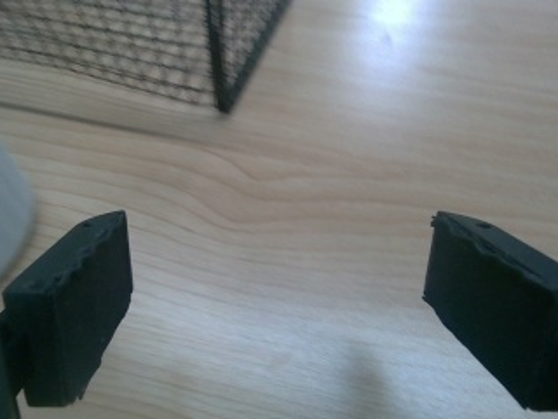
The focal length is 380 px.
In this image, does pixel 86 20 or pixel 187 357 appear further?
pixel 86 20

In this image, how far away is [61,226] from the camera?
155 mm

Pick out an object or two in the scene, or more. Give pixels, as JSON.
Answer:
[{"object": "basket", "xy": [225, 53]}]

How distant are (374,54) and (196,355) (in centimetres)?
20.0

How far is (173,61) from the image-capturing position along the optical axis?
0.228m

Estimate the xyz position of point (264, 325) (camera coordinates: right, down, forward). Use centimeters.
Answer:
(-0.6, 4.1, 13.5)

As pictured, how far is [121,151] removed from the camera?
7.19 inches

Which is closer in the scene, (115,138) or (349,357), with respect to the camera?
(349,357)

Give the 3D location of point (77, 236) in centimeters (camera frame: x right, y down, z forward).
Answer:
(-4.2, 0.6, 7.5)

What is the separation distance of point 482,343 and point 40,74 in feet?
0.844

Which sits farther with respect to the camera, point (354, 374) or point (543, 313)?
point (354, 374)

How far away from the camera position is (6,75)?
216 millimetres

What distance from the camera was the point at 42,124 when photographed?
192 mm

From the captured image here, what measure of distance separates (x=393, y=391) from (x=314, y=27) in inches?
8.75

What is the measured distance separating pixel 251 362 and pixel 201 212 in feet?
0.218

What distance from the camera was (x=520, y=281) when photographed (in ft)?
0.227

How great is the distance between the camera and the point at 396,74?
22.5 cm

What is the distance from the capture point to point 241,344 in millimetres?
130
